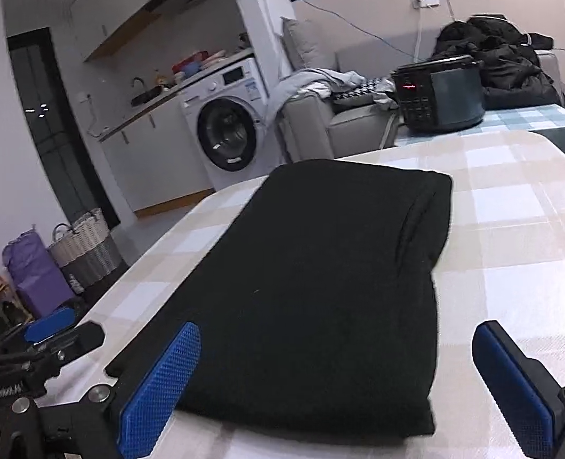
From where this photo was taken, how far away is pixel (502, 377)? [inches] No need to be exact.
3 in

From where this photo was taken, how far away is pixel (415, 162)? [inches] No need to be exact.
19 in

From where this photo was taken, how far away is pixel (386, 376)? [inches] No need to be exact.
7 in

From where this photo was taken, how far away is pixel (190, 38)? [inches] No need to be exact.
107 in

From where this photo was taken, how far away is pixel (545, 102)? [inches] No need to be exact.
36 in

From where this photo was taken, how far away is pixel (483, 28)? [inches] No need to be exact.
62 in

